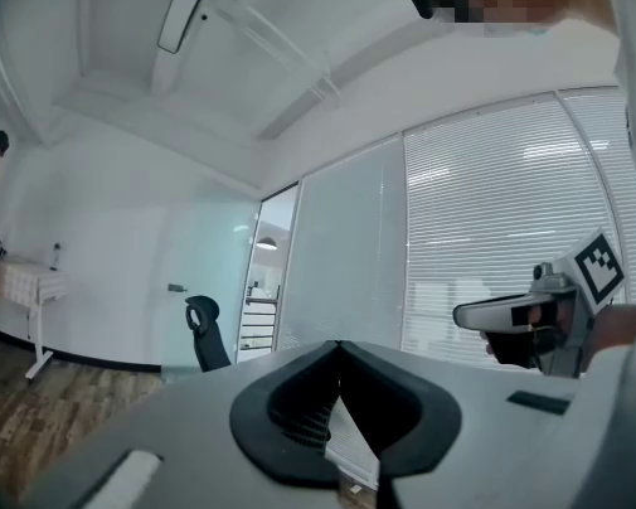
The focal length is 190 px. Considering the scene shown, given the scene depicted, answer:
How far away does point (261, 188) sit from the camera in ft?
8.731

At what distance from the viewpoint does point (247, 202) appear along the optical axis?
2533mm

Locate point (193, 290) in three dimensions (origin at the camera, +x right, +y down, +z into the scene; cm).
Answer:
(-145.0, 42.0, 201.2)

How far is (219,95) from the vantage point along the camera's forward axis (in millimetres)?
2014

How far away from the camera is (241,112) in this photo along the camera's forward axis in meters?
2.335

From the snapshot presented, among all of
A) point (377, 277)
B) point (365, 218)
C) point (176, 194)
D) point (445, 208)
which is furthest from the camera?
point (176, 194)

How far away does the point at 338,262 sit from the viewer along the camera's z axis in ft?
4.511

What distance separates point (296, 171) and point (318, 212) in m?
0.709

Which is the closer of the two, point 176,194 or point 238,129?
point 176,194

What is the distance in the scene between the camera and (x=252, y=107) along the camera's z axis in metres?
2.241

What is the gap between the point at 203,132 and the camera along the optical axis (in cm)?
210.3

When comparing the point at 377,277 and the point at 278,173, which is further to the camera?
the point at 278,173

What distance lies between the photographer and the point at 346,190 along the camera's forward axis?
146.6 centimetres

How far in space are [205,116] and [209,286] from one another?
2.305 metres

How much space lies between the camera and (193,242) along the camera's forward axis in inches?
80.38

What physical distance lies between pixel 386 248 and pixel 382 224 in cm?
16.6

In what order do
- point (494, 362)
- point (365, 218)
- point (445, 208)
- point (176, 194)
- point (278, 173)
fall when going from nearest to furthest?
point (494, 362), point (445, 208), point (365, 218), point (176, 194), point (278, 173)

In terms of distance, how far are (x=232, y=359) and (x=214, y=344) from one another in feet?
5.708

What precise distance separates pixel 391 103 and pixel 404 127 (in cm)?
36.8

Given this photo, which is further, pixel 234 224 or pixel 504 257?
pixel 234 224

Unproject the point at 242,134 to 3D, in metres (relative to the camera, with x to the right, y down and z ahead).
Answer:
(-1.165, -1.795, 2.494)

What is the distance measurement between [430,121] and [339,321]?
152.5 centimetres

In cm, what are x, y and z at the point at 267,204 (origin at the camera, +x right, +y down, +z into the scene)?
(-72.7, -70.9, 264.7)
